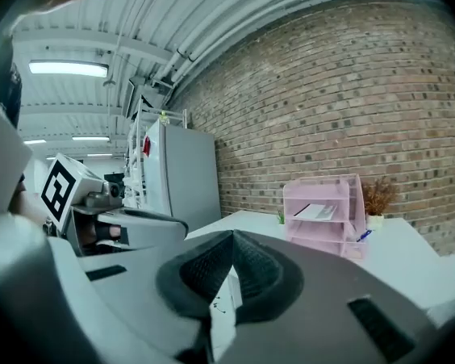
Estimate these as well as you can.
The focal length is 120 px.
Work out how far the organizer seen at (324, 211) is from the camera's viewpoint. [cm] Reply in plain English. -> The range from the camera to the organizer seen at (324, 211) is 39.6 centimeters.
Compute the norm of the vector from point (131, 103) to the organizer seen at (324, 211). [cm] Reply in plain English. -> The actual distance between point (131, 103) and the organizer seen at (324, 211) is close to 305.0 centimeters.
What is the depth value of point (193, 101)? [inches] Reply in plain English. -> Along the camera's viewing axis, point (193, 101) is 55.5 inches out.
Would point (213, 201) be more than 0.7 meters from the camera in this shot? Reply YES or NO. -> YES
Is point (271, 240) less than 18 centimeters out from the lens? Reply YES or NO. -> YES
